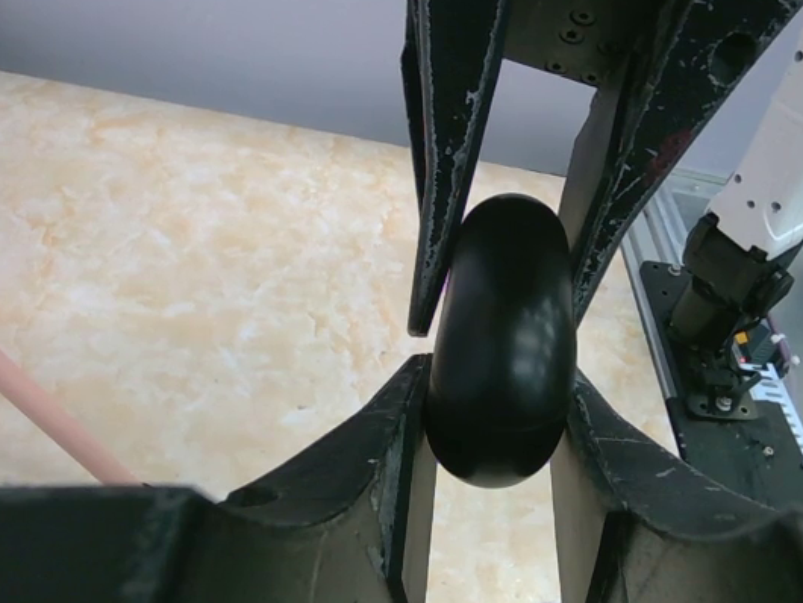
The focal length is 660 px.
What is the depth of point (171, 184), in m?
0.619
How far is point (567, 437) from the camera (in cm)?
10.4
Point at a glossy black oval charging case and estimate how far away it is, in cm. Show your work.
Position in the image: (500, 331)
Opposite edges: (439, 328), (575, 355)
Apparent span = √((575 - 439)² + (355 - 328)²) = 139 px
Physical span ≈ 2.4 cm
Depth = focal length · physical span / apparent span = 660 · 2.4 / 139 = 11.4 cm
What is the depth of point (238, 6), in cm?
70.2
